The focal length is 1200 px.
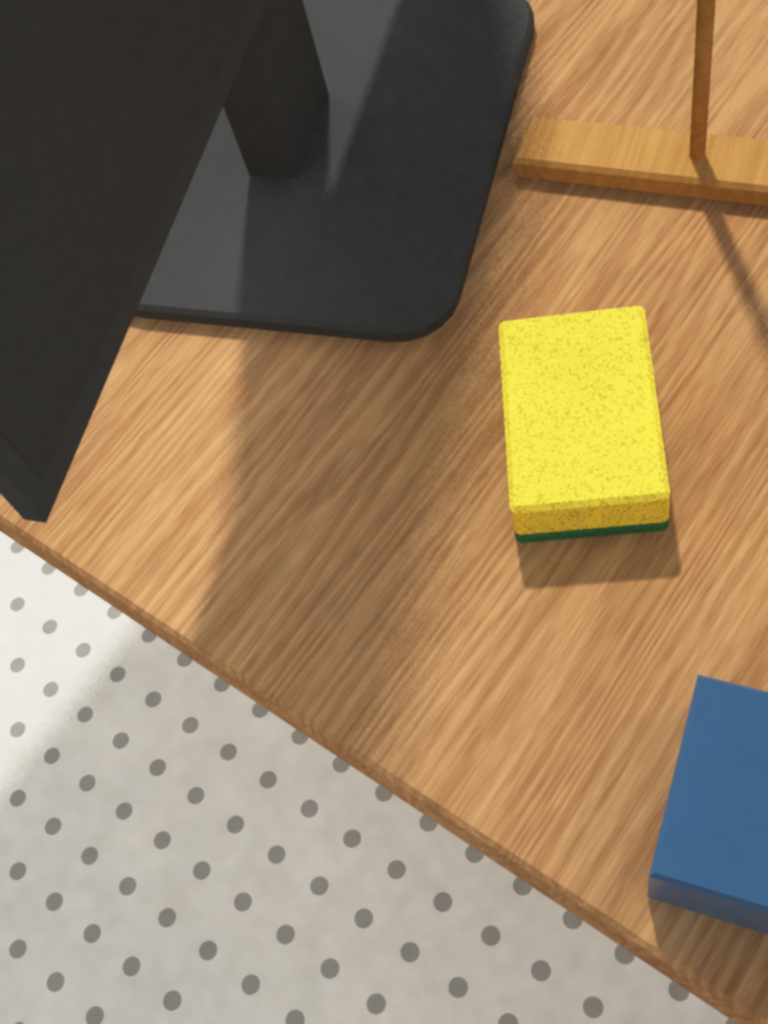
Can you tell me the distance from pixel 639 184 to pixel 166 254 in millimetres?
218

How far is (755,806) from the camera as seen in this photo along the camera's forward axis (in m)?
0.368

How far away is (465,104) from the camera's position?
1.874 ft

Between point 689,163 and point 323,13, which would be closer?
point 689,163

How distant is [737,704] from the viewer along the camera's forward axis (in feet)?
1.260

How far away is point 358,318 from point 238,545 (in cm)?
11.3

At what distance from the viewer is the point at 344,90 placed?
0.591 meters

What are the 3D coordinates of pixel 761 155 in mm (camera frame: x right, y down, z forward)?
(164, -155, 520)

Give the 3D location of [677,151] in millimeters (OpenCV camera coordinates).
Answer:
(130, -159, 530)

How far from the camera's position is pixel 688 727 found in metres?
0.383

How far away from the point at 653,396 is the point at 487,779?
0.156 meters

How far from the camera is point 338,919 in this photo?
1.077 m

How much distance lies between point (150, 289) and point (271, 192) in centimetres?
7.5

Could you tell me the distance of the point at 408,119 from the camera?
0.573m

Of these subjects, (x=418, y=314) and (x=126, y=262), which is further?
(x=418, y=314)

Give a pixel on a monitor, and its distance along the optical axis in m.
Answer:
[257,220], 0.559 m

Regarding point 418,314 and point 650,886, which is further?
point 418,314

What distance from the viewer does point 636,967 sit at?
1.013m
